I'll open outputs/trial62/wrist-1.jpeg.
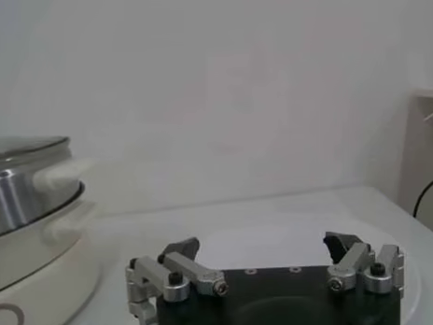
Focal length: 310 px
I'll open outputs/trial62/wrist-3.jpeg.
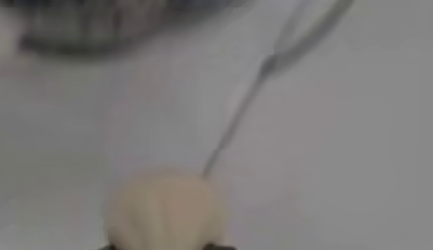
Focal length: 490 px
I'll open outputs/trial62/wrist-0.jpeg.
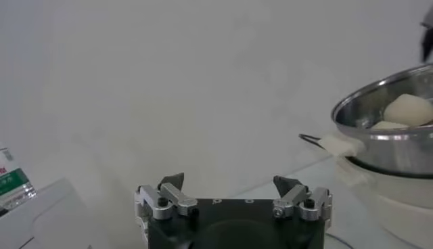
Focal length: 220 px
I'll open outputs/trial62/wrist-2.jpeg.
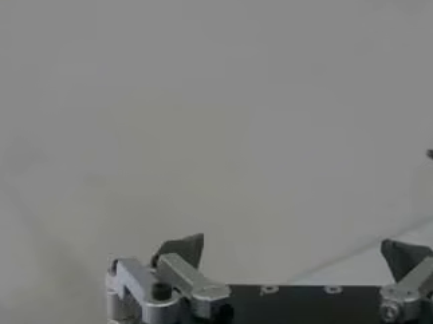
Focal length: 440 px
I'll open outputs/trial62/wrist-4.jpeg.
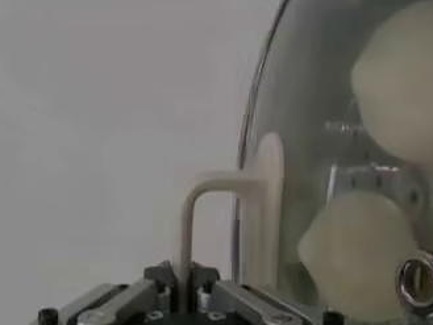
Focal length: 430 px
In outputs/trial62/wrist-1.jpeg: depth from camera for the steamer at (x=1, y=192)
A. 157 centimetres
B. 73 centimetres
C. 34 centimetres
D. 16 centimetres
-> C.
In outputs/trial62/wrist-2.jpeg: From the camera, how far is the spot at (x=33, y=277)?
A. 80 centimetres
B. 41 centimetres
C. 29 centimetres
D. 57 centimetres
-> A.
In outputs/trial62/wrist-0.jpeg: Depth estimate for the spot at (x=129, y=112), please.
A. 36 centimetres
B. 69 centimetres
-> B.
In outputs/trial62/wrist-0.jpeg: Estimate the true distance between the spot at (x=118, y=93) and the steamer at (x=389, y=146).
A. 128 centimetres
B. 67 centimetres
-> B.
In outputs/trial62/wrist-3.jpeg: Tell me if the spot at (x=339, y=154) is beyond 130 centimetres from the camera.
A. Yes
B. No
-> B.
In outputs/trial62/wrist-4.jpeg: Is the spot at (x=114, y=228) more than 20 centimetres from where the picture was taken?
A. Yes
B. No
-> A.
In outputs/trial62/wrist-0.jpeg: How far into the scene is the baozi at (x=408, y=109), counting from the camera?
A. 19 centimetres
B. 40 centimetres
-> B.
